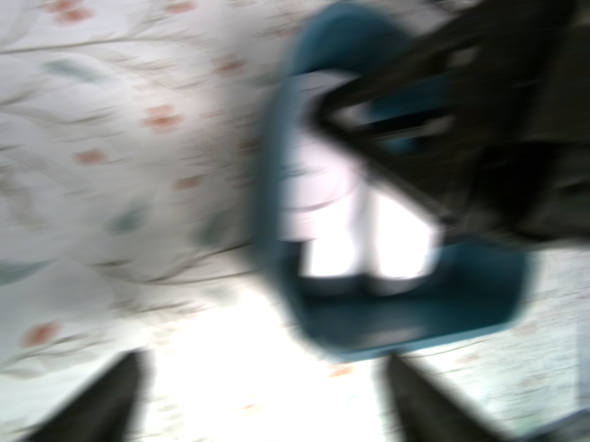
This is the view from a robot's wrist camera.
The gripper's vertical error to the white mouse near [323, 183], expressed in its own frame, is 46 mm up.
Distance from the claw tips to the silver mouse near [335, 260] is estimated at 91 mm.
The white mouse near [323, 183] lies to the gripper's right.
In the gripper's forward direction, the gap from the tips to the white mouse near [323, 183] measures 61 mm.
